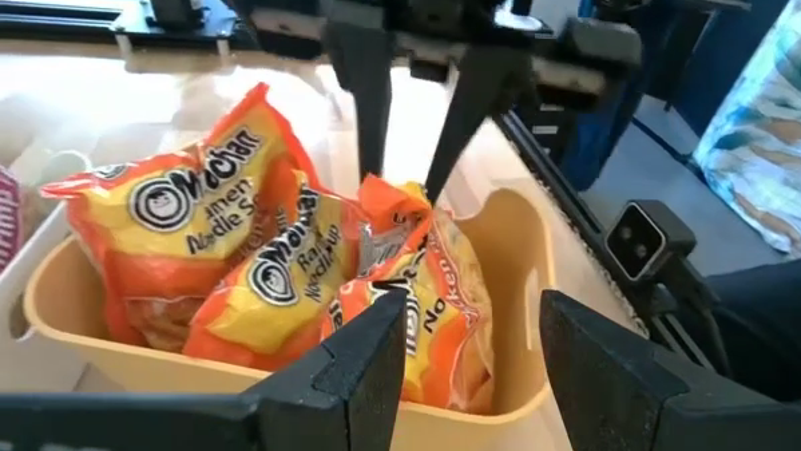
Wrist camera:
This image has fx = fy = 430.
Q1. How far is the yellow tray at (515, 253) laterally from where the fingertips are in cm? Answer in JSON. Use signs: + is right.
A1. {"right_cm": 3.5}

Q2. Is the yellow tray at (515, 253) still farther away than 6.4 cm along the line the tool tip is pointing? Answer in JSON.
A2. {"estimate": true}

